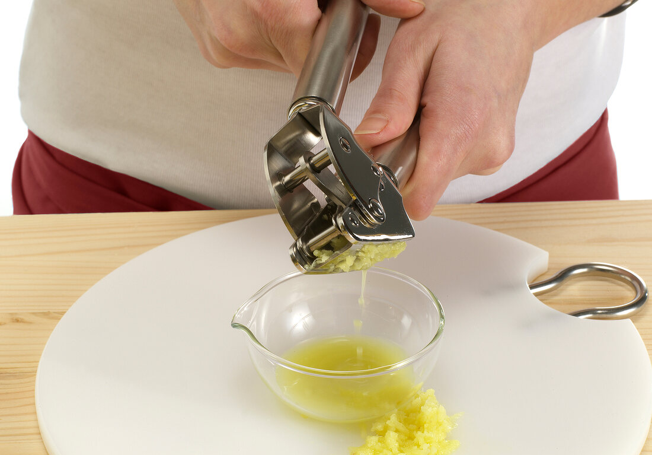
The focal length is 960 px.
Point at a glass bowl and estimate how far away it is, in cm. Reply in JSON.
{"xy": [342, 340], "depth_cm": 48.6}
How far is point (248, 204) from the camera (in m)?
0.642
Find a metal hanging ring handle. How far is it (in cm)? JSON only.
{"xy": [604, 273], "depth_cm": 52.8}
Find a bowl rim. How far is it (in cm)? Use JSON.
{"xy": [334, 372], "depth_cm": 41.3}
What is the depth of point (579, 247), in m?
0.559
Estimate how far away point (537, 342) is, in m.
0.477
